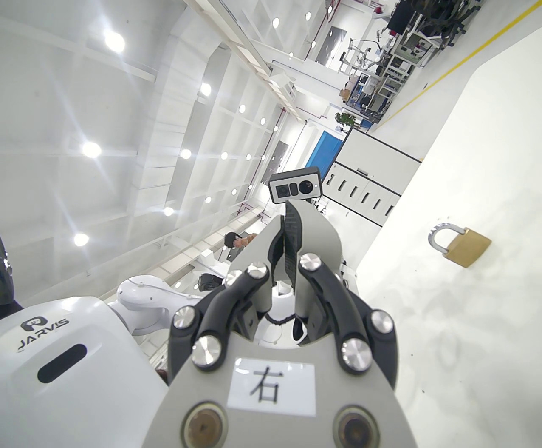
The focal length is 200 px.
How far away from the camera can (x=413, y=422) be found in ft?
0.69

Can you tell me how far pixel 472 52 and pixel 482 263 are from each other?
3.26 m

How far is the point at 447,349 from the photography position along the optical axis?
21.6 cm

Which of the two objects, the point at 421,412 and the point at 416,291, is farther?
the point at 416,291

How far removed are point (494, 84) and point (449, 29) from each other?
4.30m

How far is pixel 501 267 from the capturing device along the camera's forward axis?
0.630ft

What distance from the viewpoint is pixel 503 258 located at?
0.19m

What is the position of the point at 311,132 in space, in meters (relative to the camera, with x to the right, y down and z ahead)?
(1.260, -2.723, 5.849)

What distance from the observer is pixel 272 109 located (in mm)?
5629

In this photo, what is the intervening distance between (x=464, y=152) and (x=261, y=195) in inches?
245.87

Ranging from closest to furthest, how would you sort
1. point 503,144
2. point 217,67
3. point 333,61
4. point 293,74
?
point 503,144 → point 217,67 → point 293,74 → point 333,61

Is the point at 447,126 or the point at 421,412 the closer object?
the point at 421,412

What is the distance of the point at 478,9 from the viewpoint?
84.23 inches

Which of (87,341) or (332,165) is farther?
(332,165)

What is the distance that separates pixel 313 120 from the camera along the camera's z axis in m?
5.77

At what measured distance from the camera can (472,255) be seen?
0.737ft

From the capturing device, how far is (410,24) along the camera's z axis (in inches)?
117.30

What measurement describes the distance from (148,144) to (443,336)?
12.552 ft

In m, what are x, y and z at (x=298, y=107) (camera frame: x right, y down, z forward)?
(0.901, -3.487, 5.884)

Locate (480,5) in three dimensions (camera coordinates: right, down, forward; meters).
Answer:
(2.808, -2.916, 2.084)

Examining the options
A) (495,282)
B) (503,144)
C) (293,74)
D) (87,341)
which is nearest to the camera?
(495,282)

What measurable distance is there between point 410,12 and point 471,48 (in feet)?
5.55

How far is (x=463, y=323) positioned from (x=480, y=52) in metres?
3.11
